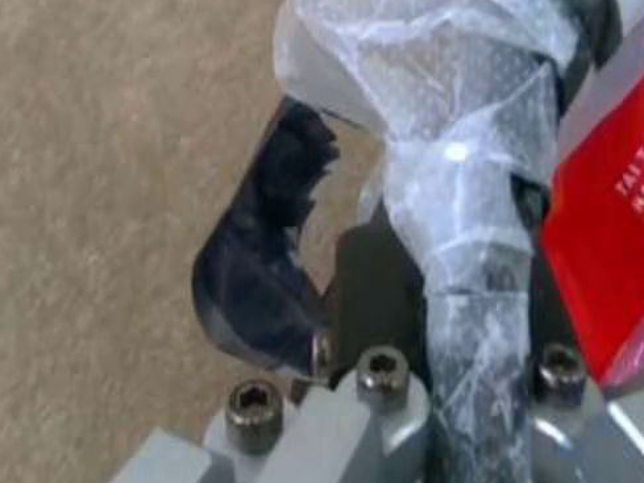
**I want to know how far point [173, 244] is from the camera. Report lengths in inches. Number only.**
14.7

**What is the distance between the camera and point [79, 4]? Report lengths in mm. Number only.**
396

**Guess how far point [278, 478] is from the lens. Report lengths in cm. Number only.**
7.9

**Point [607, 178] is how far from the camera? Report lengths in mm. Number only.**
187

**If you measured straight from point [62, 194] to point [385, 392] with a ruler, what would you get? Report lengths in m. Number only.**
0.317

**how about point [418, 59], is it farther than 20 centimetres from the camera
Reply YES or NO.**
NO

